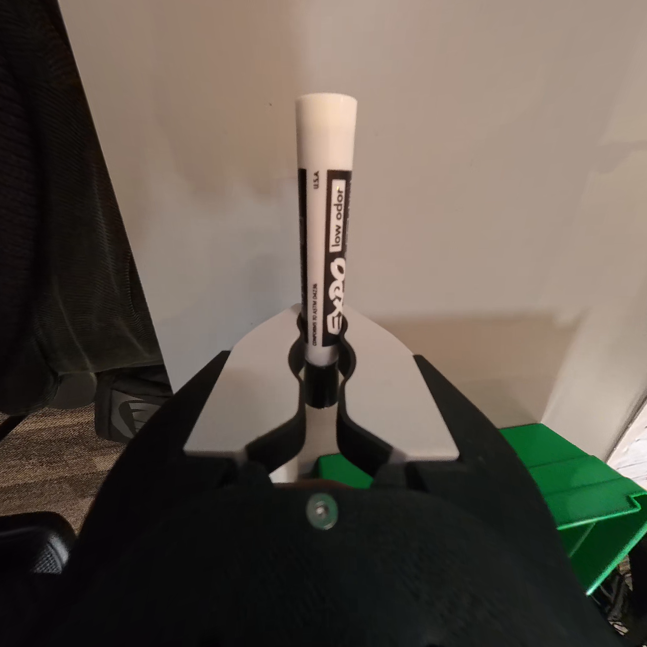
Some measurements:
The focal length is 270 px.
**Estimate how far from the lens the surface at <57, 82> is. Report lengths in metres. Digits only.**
0.161

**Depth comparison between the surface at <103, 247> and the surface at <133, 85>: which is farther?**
surface at <103, 247>

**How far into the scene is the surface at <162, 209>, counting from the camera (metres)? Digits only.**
0.155

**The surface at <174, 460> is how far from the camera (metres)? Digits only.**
0.062

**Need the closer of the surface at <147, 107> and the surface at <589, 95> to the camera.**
surface at <147, 107>

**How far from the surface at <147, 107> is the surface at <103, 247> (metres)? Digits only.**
0.109

